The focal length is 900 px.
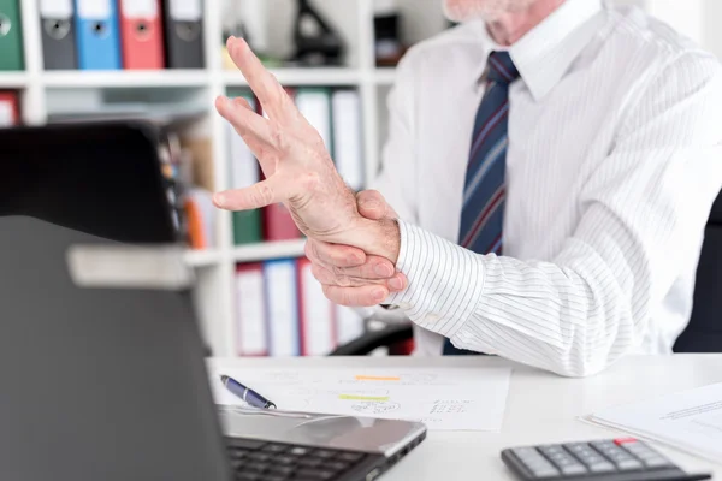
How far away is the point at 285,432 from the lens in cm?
77

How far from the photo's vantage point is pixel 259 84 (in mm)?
869

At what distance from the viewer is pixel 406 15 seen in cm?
299

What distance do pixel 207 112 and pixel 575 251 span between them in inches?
57.2

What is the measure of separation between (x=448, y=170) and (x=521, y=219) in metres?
0.20

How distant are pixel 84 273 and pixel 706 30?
2.35 meters

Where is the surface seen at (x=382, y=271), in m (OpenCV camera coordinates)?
(0.02, 0.04, 1.04)

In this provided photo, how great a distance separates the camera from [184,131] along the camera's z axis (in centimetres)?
253

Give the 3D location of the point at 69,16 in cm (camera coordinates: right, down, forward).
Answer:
(-71, -55, 220)

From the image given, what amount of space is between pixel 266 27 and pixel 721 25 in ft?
4.37

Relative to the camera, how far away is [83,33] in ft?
7.29

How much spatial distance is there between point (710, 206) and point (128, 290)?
107 centimetres

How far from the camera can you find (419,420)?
2.93ft

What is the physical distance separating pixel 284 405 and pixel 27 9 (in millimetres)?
1525

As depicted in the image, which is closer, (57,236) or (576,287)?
(57,236)

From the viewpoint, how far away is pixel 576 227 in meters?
1.37

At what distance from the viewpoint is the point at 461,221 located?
58.2 inches

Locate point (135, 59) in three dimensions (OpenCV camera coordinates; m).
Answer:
(-0.58, -0.46, 2.29)

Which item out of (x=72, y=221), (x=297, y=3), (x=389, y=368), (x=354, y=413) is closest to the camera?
(x=72, y=221)

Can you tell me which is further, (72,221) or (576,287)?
(576,287)

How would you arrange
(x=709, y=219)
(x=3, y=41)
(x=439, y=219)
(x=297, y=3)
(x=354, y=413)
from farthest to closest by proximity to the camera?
(x=297, y=3)
(x=3, y=41)
(x=439, y=219)
(x=709, y=219)
(x=354, y=413)

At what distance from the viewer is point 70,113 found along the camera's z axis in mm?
2180

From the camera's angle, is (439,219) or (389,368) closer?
(389,368)
